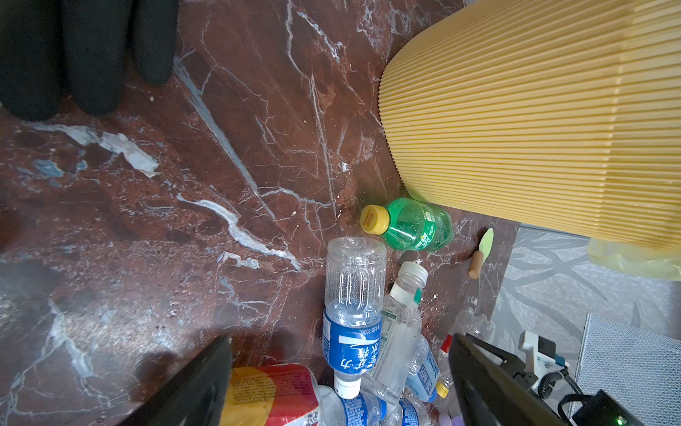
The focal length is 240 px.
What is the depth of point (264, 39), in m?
0.198
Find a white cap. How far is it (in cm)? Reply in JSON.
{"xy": [346, 389], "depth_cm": 25.9}
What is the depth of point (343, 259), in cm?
22.9
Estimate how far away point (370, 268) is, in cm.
23.1
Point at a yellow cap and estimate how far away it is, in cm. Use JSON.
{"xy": [374, 219], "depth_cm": 25.8}
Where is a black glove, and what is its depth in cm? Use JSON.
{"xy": [65, 40], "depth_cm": 12.1}
